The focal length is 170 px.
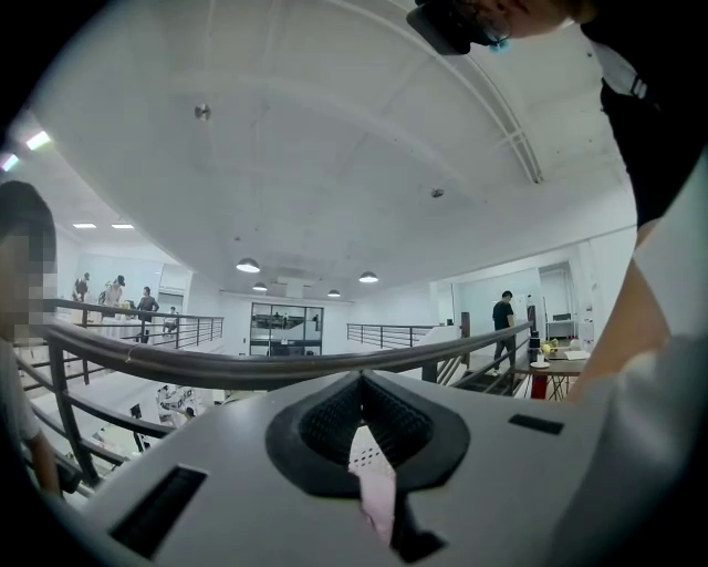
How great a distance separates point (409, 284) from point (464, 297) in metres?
2.03

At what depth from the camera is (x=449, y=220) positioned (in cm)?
355.5

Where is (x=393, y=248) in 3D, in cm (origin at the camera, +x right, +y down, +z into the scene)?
(121.3, -124.2, 526.6)

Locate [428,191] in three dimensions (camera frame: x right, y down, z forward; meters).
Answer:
(1.443, -1.903, 2.899)

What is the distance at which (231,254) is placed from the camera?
196.93 inches

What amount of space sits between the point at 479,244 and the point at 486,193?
1.09 metres

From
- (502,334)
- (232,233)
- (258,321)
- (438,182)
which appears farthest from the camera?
(258,321)

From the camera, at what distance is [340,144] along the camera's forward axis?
207.6cm

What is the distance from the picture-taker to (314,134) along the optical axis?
6.172 feet

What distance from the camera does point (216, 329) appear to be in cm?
532.8

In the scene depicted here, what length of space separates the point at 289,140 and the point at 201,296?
17.385 ft

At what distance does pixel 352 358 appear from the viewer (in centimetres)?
47.9

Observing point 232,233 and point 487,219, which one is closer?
point 487,219

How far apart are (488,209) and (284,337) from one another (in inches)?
332.61

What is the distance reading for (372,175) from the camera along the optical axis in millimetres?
2670

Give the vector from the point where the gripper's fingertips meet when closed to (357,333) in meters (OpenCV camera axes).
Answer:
(0.085, 2.004, 7.061)

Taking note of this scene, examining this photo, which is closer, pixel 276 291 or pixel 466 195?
pixel 466 195

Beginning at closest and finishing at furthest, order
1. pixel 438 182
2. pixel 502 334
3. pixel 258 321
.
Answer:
pixel 502 334 < pixel 438 182 < pixel 258 321

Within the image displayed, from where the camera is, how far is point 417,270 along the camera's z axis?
452.0 cm

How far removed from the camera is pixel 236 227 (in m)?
3.82

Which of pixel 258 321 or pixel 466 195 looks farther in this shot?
pixel 258 321

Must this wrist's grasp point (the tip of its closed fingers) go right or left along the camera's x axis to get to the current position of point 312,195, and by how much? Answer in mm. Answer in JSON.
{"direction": "left", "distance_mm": 898}

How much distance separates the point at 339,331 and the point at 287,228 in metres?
5.17

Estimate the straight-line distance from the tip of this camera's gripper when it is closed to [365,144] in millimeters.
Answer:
2944

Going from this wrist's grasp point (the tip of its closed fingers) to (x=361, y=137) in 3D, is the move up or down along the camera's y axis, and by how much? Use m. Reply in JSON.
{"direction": "up", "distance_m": 2.220}

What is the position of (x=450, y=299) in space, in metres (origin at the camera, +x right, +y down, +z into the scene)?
(3.170, 0.420, 5.147)

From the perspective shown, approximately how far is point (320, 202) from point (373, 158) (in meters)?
1.49
